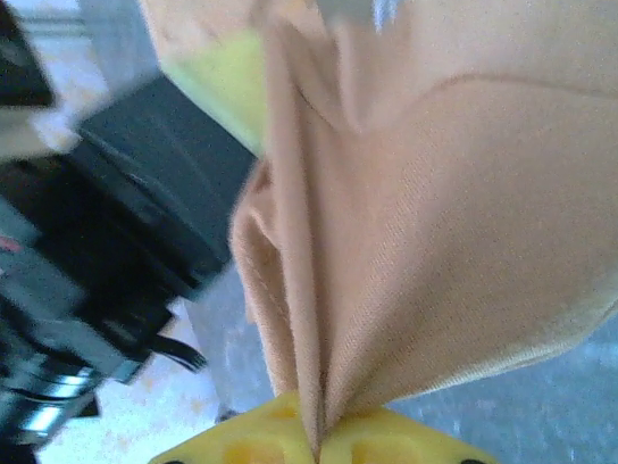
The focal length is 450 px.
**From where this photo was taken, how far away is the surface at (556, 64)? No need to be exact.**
0.15 m

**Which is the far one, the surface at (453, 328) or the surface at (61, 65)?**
the surface at (61, 65)

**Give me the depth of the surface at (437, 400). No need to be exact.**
0.31 m

